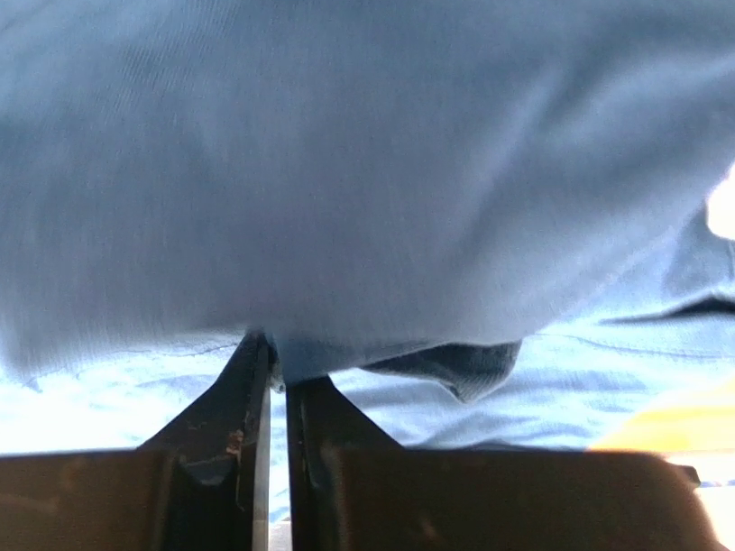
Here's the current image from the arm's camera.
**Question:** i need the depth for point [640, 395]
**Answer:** 24.0 cm.

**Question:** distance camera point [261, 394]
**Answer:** 10.1 cm.

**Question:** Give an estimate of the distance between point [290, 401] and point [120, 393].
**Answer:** 14.4 cm.

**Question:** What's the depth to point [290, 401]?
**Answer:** 9.9 cm.

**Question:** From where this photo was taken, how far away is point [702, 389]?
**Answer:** 24.4 cm.

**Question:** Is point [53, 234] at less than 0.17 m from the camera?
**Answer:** Yes.

